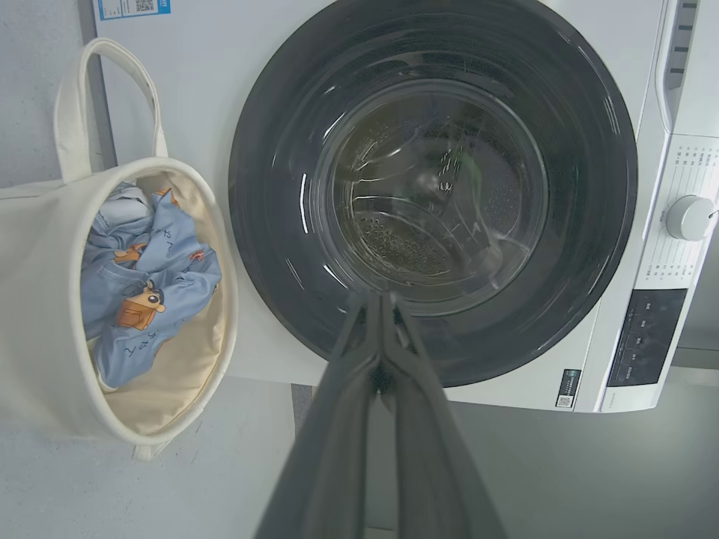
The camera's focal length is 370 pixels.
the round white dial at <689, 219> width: 5.9 centimetres
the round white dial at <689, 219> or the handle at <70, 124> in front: The handle
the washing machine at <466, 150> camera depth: 48.9 centimetres
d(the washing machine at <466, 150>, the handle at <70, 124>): 42.5 centimetres
